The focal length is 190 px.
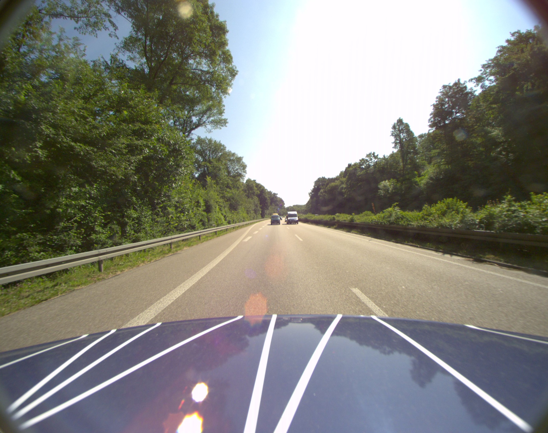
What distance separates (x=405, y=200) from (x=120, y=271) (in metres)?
41.3

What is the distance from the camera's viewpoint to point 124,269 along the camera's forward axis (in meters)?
6.38

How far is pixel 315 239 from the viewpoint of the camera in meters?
13.5

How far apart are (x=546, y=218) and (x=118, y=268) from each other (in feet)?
43.0

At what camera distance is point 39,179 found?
5700 millimetres

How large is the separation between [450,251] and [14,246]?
44.4ft

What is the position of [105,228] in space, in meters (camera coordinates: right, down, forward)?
(-7.53, 0.41, 8.54)

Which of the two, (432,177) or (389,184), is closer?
(432,177)

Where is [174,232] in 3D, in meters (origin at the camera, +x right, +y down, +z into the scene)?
(-6.95, 0.93, 13.26)

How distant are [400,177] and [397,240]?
4888cm

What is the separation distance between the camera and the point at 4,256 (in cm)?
516

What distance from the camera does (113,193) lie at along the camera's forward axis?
9105mm

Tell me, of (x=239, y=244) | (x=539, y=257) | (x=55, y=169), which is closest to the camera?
(x=539, y=257)

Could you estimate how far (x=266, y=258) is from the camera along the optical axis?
7.85 meters

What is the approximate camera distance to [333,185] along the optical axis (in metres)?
71.4

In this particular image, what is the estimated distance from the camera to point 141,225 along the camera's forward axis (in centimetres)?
985

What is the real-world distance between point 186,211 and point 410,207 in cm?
3627

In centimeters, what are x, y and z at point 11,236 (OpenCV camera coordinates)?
(-691, 45, 505)

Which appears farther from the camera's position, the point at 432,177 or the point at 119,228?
the point at 432,177

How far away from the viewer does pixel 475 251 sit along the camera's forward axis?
266 inches

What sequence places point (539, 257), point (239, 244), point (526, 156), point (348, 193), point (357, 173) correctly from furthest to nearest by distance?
point (348, 193) > point (357, 173) > point (526, 156) > point (239, 244) > point (539, 257)

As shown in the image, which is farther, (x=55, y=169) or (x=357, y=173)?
(x=357, y=173)

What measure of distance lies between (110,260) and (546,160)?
3288cm
